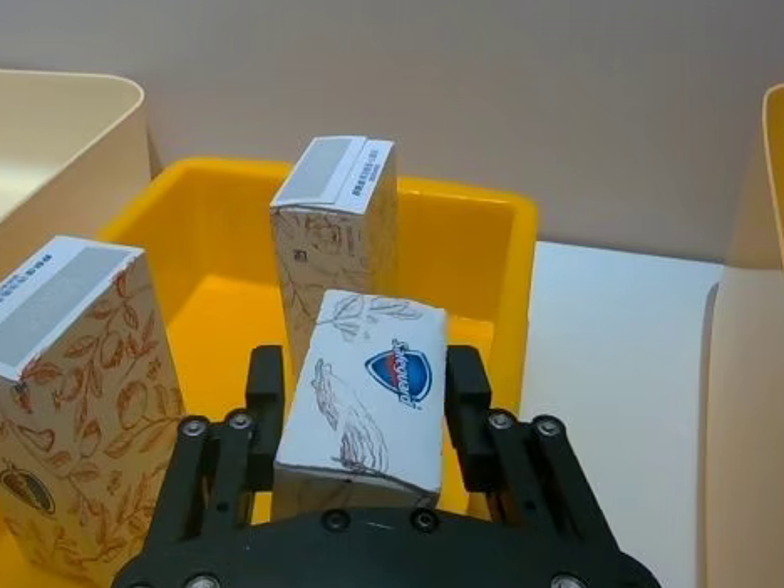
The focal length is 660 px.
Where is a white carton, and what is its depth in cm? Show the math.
Position in the image: (362, 438)
Edge pixels: (293, 403), (442, 407)
Apparent span = √((442 - 293)² + (407 - 403)²) = 149 px
True span ≈ 3.4 cm
Depth = focal length · true span / apparent span = 660 · 3.4 / 149 = 15.1 cm
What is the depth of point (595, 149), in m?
0.360
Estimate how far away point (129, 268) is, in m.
0.201
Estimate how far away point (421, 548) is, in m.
0.115
